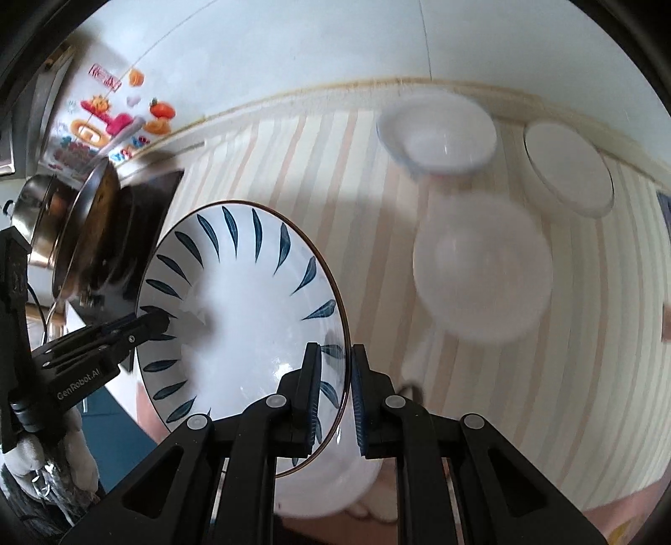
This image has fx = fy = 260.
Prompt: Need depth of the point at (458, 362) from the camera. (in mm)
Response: 208 mm from the camera.

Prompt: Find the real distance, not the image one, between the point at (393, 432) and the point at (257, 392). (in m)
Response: That's roughly 0.116 m.

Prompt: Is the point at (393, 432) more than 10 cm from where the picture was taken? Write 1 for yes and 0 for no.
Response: 0

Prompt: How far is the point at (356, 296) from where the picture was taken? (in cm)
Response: Close to 25.1 cm.

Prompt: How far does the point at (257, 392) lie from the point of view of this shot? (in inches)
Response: Around 6.2 in.

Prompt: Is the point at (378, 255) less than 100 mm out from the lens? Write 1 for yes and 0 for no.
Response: 0

